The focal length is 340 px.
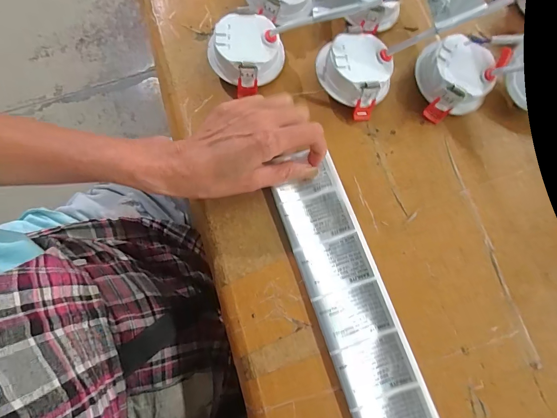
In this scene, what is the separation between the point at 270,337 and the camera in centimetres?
27.6

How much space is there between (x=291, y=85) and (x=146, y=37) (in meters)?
1.254

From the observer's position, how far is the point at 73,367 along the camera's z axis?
201 mm

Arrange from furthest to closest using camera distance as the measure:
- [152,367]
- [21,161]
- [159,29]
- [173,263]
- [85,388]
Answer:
[173,263]
[159,29]
[152,367]
[21,161]
[85,388]

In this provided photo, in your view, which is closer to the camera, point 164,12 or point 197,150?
point 197,150

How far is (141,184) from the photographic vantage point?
0.265m

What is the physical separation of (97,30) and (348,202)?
1.497 meters

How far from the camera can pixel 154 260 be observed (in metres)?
0.393

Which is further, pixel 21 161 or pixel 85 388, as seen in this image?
pixel 21 161

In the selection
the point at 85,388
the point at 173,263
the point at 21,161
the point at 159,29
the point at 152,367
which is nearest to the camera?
the point at 85,388

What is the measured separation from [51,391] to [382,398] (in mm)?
223

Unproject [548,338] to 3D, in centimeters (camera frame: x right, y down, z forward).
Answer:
(21.6, 10.4, 27.5)

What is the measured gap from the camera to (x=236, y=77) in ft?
1.051

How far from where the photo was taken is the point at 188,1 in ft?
1.182

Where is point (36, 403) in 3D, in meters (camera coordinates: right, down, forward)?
(-0.119, 0.095, 0.168)

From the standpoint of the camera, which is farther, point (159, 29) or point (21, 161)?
point (159, 29)

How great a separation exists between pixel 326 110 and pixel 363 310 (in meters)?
0.185

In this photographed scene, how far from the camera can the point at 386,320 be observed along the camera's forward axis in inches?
10.96

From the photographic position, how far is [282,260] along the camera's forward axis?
290mm

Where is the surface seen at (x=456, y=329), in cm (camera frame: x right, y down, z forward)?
(14.3, 9.7, 27.5)

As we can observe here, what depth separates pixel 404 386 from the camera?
10.49 inches

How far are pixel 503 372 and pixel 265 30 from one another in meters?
0.350

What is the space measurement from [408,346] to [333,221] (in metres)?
0.116
